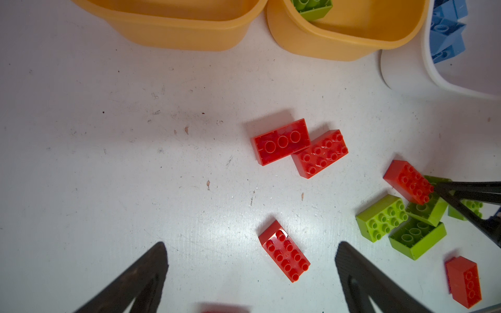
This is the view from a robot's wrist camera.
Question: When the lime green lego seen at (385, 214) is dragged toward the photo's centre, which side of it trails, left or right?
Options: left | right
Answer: right

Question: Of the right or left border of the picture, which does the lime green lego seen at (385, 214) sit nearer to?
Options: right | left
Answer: right

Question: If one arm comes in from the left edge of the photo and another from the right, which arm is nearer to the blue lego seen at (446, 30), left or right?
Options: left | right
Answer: right

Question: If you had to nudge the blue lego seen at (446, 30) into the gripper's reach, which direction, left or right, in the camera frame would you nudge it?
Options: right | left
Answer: left

